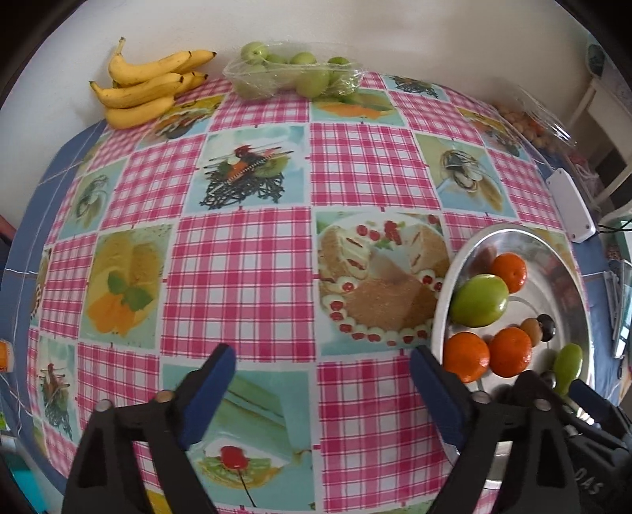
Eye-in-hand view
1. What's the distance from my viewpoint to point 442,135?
24.5 cm
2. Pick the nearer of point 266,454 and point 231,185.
Point 266,454
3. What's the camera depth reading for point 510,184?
22.9 cm
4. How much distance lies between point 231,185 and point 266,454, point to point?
22.6 cm
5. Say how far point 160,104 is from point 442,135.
41.4 cm
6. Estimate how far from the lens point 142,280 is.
17.3 cm
